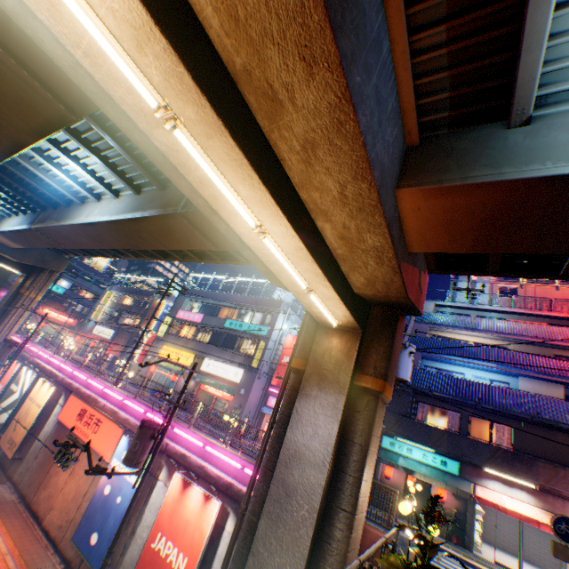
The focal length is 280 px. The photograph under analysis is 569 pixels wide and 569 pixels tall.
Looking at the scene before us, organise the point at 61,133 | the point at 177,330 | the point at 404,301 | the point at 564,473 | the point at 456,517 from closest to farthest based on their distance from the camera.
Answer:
the point at 404,301 < the point at 61,133 < the point at 564,473 < the point at 456,517 < the point at 177,330

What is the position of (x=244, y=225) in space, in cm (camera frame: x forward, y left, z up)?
(579, 81, 120)

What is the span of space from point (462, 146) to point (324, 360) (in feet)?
21.9

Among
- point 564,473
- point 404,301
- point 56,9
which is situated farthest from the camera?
point 564,473

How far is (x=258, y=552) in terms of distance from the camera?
7.41 metres

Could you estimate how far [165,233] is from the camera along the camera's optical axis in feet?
36.7

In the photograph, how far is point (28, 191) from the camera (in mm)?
15492

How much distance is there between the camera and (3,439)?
741 inches

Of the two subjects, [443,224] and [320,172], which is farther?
[443,224]

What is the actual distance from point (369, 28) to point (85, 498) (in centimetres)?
2070

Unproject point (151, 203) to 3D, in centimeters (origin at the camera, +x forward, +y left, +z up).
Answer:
(1079, 504, 308)

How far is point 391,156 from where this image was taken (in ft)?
17.1

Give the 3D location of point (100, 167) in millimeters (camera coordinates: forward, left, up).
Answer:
(11562, 7461, 4751)

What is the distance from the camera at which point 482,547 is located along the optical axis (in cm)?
1722

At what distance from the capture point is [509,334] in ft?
70.0

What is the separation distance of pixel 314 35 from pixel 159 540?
15469 mm

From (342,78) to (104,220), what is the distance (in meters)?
12.2

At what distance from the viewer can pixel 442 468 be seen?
16859 mm

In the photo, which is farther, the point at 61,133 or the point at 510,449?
the point at 510,449

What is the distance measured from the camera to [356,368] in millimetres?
8930

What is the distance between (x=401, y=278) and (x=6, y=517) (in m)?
22.1

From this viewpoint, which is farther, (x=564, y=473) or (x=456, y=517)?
(x=456, y=517)

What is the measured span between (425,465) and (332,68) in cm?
2100
